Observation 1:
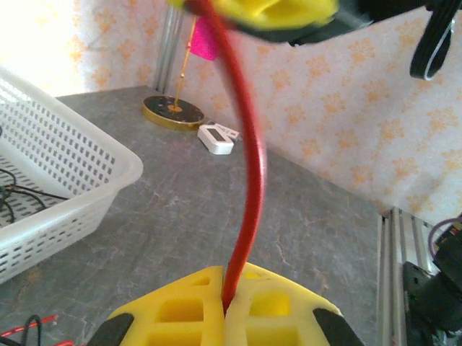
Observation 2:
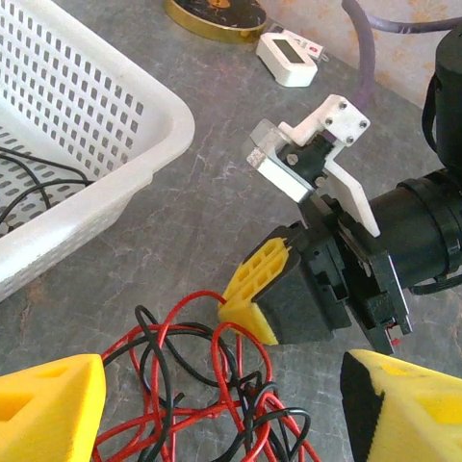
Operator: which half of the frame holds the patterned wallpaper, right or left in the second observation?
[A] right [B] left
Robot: A
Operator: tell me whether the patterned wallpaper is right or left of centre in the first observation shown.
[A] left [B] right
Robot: B
